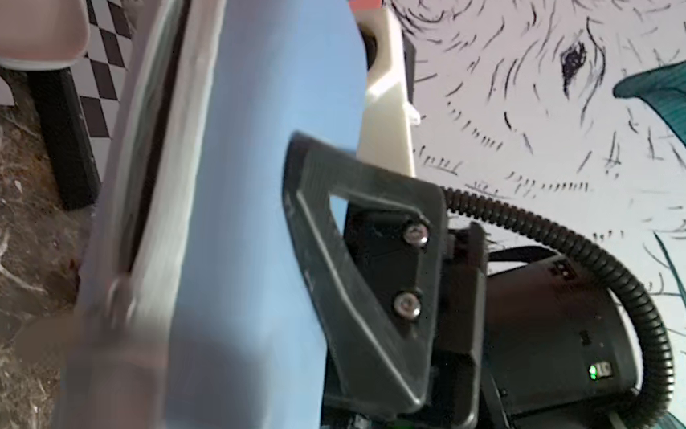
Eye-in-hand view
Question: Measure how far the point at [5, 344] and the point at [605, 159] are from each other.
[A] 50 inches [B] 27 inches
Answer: [B]

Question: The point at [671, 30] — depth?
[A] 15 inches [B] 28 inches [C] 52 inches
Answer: [B]

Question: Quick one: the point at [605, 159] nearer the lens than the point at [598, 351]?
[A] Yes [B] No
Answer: [B]

